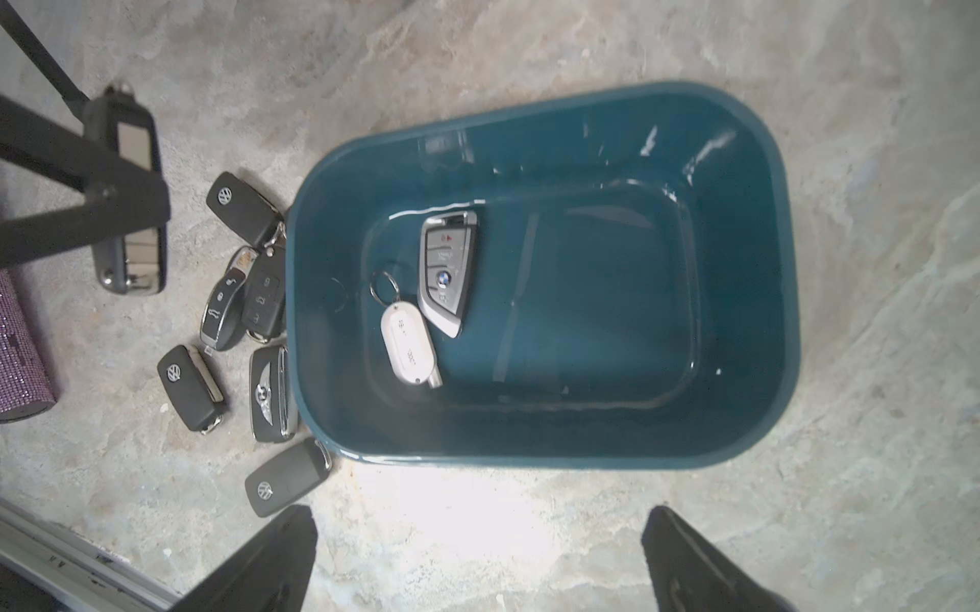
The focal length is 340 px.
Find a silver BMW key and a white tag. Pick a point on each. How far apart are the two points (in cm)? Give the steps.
Silver BMW key: pixel (447, 230), depth ~ 23.2 cm
White tag: pixel (403, 324), depth ~ 23.7 cm
Gap in the image plane ~ 6.6 cm
Depth gap = 23.7 - 23.2 = 0.5 cm
Distance = sqrt(gap in the image plane**2 + depth gap**2) = sqrt(6.6**2 + 0.5**2) = 6.6 cm
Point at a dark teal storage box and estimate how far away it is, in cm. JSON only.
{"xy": [624, 353], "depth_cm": 21.7}
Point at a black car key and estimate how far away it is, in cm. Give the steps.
Pixel: (291, 475)
Edges: (276, 456), (301, 497)
Apparent size = sqrt((301 - 276)**2 + (497 - 456)**2) = 48 px
Actual size ~ 3.4 cm
Depth = focal length * actual size / apparent size = 340 * 3.4 / 48 = 24.1 cm
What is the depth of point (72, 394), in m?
0.32
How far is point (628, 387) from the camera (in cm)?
21.6
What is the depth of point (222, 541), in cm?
27.8
